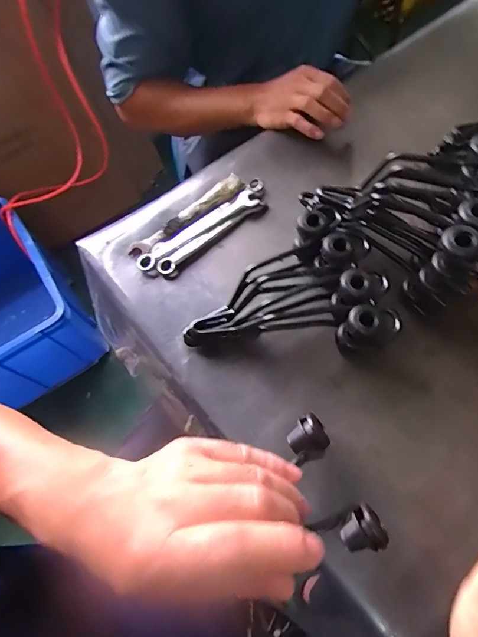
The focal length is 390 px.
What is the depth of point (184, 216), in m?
0.471
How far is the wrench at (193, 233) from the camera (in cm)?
47.0
